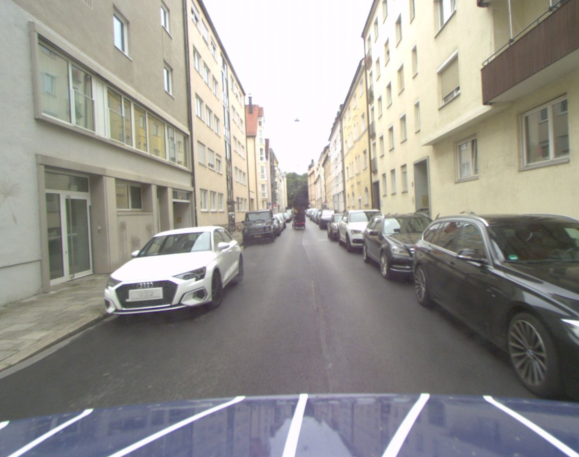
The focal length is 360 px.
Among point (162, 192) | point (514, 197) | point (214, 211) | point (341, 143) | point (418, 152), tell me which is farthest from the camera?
point (341, 143)

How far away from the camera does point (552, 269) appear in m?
4.47

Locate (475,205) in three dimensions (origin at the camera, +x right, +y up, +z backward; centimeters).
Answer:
(636, 78, -1193)

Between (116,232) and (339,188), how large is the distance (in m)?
45.8

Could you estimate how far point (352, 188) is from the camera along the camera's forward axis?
40.9m

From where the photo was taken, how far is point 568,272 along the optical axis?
13.1 feet

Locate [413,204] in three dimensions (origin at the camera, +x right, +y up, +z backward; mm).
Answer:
(6621, 1290, -18760)

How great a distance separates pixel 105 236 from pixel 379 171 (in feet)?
65.6

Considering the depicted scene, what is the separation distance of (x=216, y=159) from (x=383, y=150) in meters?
11.8

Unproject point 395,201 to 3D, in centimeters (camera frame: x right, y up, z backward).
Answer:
(674, 171, -2238)

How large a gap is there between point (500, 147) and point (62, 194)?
12.8 meters

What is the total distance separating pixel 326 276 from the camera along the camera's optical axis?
935 cm

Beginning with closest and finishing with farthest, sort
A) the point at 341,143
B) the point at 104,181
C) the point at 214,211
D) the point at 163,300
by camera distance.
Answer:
the point at 163,300, the point at 104,181, the point at 214,211, the point at 341,143

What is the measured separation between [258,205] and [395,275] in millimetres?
43845

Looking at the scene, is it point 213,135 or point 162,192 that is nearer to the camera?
point 162,192

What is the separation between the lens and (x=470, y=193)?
1230 cm

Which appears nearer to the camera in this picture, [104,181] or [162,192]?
[104,181]

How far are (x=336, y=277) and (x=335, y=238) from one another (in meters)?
9.79

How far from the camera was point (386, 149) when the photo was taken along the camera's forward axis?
23.9m

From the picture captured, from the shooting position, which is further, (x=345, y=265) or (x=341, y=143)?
(x=341, y=143)

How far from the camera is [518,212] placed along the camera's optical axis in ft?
31.4

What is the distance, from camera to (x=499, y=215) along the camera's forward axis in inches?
415

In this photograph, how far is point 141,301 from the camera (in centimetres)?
573
